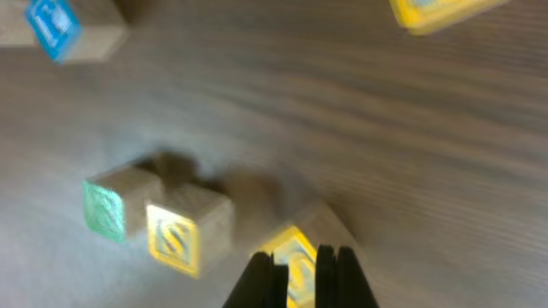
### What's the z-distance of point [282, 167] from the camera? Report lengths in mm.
181 mm

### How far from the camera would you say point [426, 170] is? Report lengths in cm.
15 cm

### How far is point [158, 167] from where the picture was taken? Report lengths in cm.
22 cm

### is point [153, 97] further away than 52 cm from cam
no

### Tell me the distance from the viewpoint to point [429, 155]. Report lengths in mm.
148 mm

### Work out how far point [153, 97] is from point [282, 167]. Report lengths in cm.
8 cm

